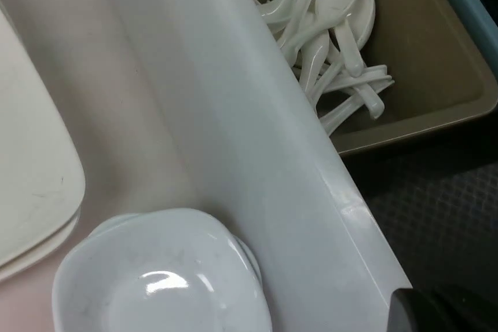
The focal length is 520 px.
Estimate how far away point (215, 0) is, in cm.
31.1
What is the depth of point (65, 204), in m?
0.35
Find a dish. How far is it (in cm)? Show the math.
Position in the image: (162, 302)
Edges: (52, 301), (266, 301)
Apparent size = 266 - 52 = 214 px
Physical size ≈ 13.1 cm
Depth = focal length · physical size / apparent size = 520 · 13.1 / 214 = 31.8 cm
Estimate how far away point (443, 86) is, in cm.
45.1
